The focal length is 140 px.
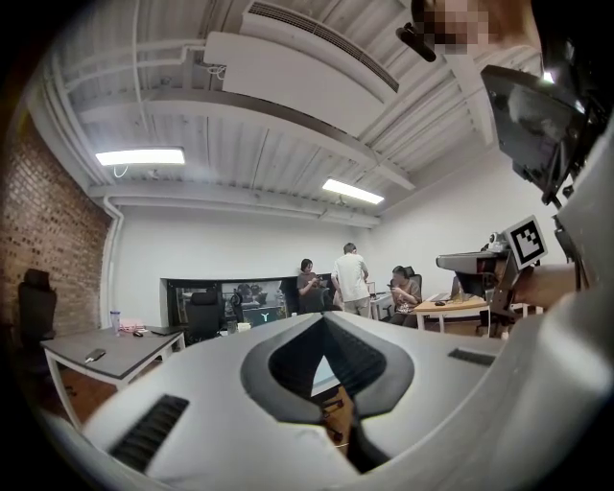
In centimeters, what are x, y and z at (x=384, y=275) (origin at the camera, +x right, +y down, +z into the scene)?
(163.5, 74.4, 301.7)

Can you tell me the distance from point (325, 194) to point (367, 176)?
2.844ft

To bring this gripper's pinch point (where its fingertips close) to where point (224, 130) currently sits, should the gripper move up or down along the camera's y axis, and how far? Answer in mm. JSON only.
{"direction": "up", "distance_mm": 1317}

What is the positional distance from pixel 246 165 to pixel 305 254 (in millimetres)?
1865

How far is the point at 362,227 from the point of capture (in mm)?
3575

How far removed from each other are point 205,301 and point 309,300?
1527 millimetres

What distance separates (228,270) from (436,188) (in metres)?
3.917

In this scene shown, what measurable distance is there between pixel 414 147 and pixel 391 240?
74.44 inches

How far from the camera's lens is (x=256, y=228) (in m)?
2.481

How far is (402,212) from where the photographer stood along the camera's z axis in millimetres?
2729

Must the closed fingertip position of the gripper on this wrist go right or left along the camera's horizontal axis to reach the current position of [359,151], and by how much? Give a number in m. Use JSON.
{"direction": "right", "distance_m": 0.562}

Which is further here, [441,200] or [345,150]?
[441,200]

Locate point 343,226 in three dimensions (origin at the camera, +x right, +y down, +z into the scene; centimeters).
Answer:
(80.2, -39.9, 352.1)

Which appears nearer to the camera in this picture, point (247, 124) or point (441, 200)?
point (247, 124)

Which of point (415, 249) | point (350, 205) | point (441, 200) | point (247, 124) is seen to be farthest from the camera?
point (350, 205)

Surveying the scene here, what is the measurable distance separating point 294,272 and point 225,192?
1.750 m

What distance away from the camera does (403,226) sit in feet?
8.903

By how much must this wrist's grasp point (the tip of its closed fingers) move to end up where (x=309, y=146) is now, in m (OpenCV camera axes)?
(-0.037, -1.314, 1.566)

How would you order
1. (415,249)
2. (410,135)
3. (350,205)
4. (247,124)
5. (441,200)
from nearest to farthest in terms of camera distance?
(247,124), (410,135), (441,200), (415,249), (350,205)

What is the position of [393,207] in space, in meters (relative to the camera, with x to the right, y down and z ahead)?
(1.806, -0.776, 2.885)

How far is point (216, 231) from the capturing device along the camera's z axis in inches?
83.95

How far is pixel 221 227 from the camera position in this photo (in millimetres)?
2184

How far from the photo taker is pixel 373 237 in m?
3.312

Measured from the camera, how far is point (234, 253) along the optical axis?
2208 millimetres

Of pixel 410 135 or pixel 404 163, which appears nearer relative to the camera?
pixel 410 135

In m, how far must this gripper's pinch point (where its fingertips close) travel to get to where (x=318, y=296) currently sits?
0.949

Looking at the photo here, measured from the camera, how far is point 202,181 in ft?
6.135
